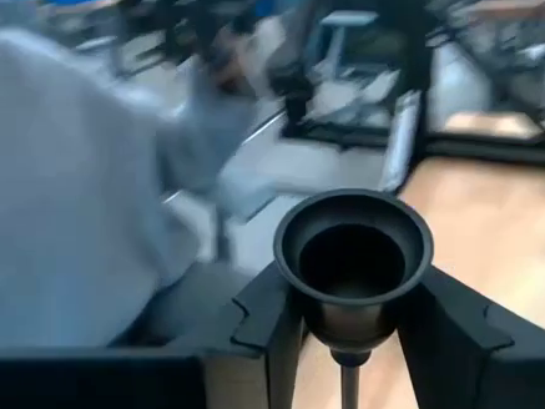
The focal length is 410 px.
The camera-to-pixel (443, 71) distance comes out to 0.569 meters.
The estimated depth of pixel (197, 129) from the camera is 0.627 meters.
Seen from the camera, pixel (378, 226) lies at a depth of 0.096 meters.
